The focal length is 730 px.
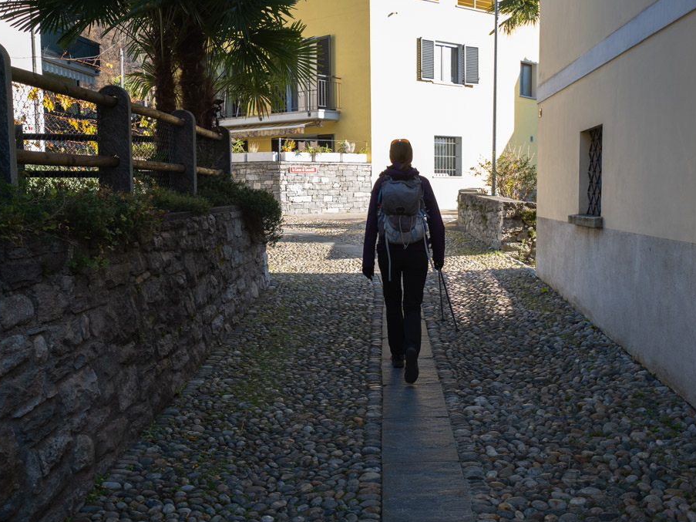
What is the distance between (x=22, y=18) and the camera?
7.14m

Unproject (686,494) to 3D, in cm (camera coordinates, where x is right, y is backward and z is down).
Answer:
(158, -341, 109)

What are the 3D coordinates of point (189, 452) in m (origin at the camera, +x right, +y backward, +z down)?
(-0.88, -4.09, 1.06)

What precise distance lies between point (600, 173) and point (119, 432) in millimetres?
5275

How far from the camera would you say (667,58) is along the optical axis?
507cm

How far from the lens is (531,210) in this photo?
12.3 meters

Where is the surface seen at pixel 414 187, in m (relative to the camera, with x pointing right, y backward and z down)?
(0.47, -5.15, -0.51)

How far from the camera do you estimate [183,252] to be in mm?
5520

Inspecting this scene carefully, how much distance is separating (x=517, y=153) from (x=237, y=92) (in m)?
18.5

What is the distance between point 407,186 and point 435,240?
18.7 inches

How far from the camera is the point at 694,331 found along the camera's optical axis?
14.7 ft

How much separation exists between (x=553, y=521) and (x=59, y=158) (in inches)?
123

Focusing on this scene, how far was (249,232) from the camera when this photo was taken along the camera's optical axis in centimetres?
815

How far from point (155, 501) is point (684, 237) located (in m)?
3.58

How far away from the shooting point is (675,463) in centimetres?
378

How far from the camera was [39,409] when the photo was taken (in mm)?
3100

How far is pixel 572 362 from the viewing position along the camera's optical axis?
581 cm

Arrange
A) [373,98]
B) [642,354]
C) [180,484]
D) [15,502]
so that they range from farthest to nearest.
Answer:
[373,98], [642,354], [180,484], [15,502]

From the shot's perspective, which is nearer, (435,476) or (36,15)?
(435,476)

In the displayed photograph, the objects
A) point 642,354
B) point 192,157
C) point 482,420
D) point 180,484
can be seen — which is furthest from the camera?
point 192,157

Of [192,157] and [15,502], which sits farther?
[192,157]

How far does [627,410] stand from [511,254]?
7.87 metres

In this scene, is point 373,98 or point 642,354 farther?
point 373,98
